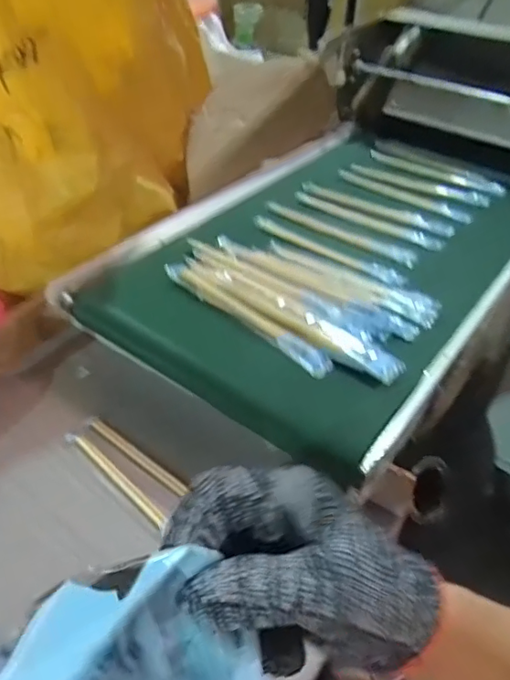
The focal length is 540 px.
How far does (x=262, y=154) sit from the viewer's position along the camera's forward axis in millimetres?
859

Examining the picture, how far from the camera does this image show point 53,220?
2.169 feet

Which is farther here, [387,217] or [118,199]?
[387,217]

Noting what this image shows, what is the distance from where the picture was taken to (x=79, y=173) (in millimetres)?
632

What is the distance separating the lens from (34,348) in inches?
28.04

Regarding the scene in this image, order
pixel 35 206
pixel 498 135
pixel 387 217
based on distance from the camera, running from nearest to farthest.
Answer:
1. pixel 35 206
2. pixel 387 217
3. pixel 498 135

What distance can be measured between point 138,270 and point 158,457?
0.733 ft

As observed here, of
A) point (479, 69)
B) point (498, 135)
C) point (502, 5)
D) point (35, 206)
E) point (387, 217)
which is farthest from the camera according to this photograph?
point (502, 5)

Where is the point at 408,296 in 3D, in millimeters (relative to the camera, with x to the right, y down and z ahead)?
(175, -50, 618)

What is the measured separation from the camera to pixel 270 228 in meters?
0.739

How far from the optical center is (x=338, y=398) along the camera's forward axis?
1.722ft

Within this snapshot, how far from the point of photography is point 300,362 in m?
0.549

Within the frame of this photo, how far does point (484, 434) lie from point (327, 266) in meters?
0.569

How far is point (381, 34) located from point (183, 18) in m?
0.456

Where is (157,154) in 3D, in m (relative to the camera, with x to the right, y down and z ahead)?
(-0.137, -0.262, 0.760)

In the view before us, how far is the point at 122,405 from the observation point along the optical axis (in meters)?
0.635

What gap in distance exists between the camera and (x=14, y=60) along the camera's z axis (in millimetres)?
521

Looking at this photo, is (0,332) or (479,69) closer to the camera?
(0,332)

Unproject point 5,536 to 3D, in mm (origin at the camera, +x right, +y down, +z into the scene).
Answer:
(-248, 194, 536)

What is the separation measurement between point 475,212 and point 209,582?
0.785 metres

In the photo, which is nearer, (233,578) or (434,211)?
(233,578)

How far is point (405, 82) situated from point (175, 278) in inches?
23.27

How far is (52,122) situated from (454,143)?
26.26 inches
